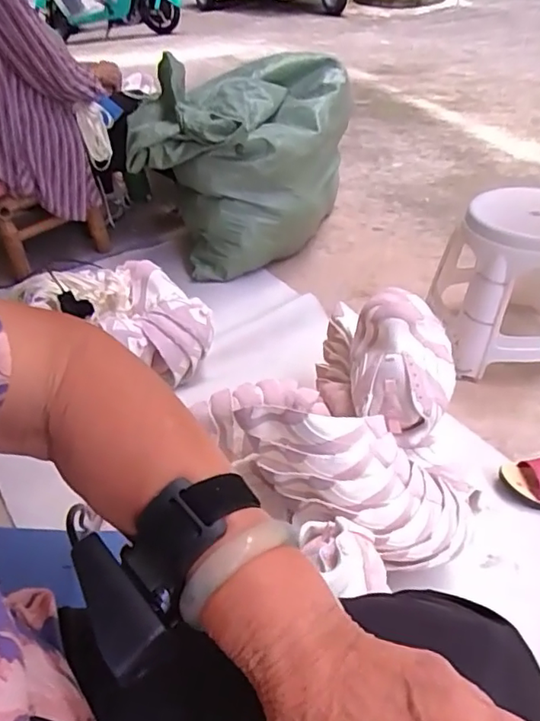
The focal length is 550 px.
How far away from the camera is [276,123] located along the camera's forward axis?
138.5 cm

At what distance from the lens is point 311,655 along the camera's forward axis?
0.222 metres

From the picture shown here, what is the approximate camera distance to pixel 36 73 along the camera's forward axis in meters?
1.249

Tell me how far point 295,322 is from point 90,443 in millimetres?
1047

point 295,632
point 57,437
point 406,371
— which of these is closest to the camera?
point 295,632

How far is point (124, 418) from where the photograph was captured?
0.276 metres

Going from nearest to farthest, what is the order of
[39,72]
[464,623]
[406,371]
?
[464,623], [406,371], [39,72]

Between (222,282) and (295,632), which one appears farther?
(222,282)

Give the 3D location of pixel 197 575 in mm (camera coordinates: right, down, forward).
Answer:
(-33, 97, 242)

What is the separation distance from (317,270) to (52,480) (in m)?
0.958

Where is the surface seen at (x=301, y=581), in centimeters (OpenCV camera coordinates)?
(1.4, 10.0, 24.5)

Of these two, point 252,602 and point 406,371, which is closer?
point 252,602

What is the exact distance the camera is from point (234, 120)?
1238 millimetres

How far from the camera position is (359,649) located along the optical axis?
0.232 metres

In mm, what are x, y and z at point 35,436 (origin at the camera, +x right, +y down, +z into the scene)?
(-127, 41, 291)

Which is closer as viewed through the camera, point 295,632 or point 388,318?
point 295,632

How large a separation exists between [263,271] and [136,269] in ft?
1.363

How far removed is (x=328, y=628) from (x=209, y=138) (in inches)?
46.48

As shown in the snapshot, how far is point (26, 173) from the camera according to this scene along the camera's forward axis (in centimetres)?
135.4

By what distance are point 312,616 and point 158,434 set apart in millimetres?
115

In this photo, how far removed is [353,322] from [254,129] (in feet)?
1.892

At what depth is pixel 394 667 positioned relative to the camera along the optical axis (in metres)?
0.227

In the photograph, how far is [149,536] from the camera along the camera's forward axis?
0.861 feet
